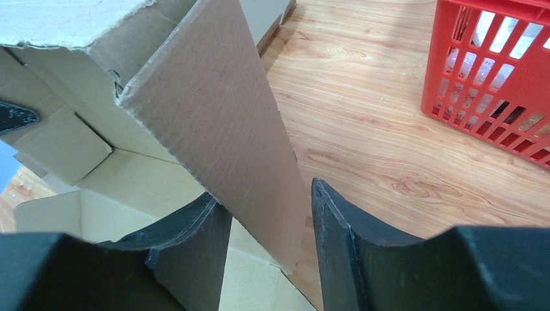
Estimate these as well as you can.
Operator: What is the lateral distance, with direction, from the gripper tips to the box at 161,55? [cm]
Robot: Maybe 2.3 cm to the left.
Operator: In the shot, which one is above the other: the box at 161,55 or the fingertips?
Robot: In the shot, the box at 161,55 is above the fingertips.
